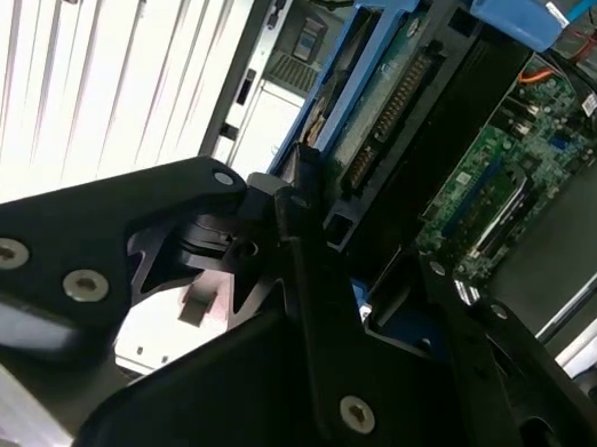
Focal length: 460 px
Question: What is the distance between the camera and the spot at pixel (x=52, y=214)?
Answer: Roughly 7.7 centimetres

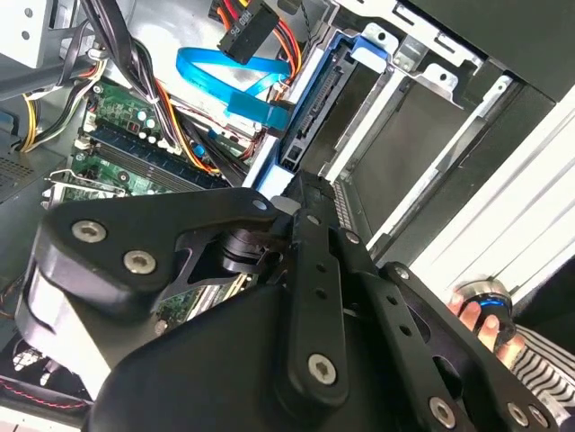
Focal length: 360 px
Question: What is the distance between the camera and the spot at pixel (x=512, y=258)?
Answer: Roughly 41.7 centimetres

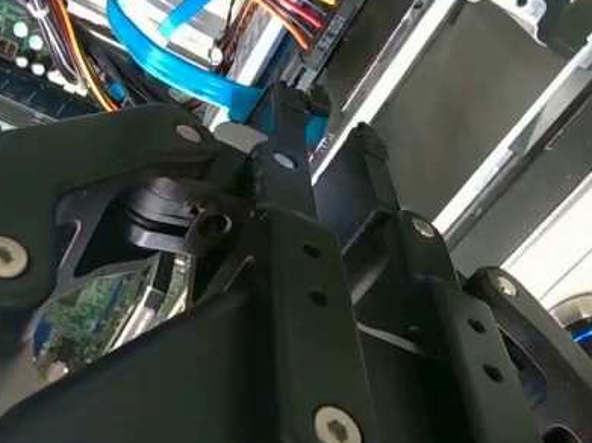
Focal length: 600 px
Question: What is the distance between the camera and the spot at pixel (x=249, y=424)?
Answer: Roughly 7.0 centimetres

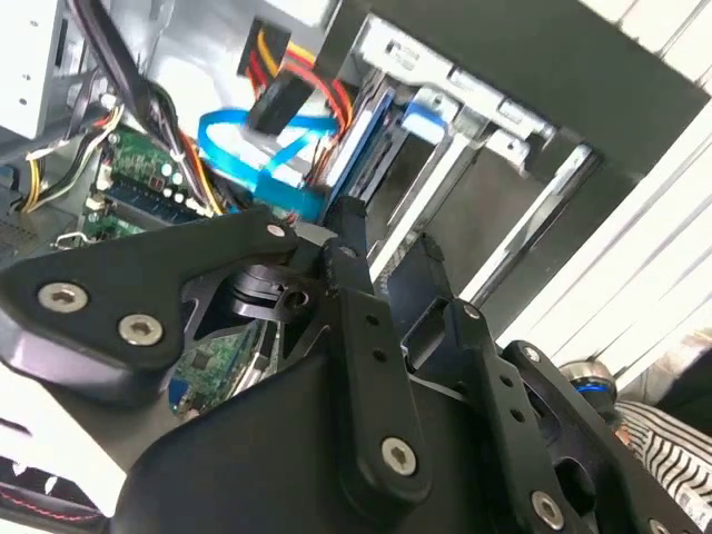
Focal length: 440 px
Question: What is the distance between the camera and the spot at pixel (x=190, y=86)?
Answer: Roughly 31.9 centimetres

